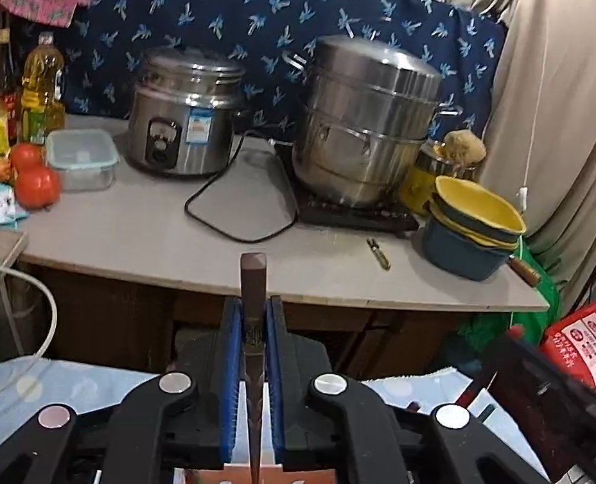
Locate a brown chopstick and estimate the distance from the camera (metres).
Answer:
(254,301), 0.112 metres

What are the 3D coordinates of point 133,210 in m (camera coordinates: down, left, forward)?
(-0.054, 0.302, 0.685)

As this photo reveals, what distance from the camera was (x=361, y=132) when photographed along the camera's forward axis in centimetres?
71.5

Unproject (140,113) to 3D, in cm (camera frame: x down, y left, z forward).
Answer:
(-26.0, 31.9, 73.4)

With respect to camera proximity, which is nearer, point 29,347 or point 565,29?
point 29,347

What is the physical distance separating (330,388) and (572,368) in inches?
43.73

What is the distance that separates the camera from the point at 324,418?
75 mm

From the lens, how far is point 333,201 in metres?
0.819

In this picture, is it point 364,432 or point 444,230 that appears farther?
point 444,230

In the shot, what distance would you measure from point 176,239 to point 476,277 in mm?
612

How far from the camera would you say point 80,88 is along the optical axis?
3.122ft

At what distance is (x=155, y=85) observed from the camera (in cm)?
70.8

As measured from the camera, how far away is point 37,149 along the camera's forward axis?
639mm

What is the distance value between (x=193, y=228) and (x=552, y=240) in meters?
1.219

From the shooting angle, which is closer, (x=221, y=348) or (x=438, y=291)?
(x=221, y=348)

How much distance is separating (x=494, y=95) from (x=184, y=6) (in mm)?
882

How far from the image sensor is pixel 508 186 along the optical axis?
41.57 inches

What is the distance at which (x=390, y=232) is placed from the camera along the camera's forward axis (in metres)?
0.868
